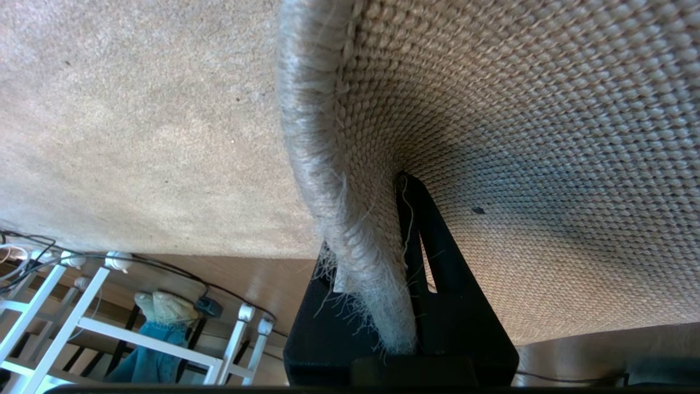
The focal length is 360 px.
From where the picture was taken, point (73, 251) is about 88.2 cm away.
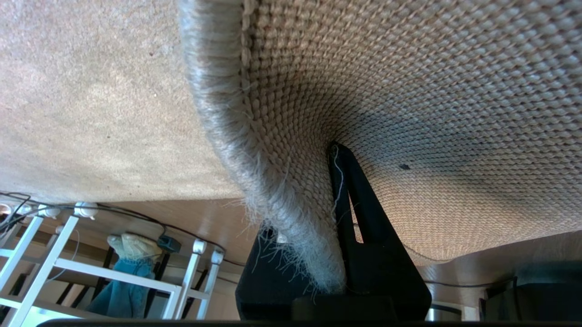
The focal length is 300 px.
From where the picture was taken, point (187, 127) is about 33.2 cm away.
